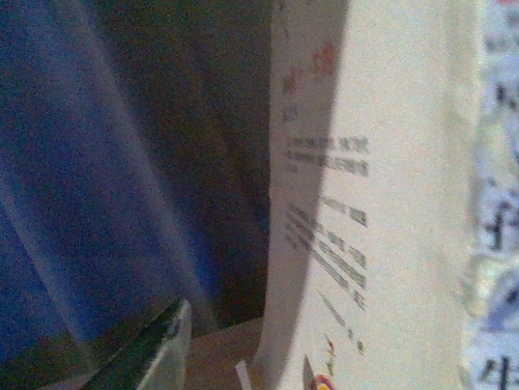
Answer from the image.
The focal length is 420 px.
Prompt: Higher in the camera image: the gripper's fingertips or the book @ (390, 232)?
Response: The book @ (390, 232)

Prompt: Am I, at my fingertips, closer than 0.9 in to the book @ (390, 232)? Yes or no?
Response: No

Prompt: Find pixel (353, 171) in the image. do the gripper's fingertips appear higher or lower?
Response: Lower

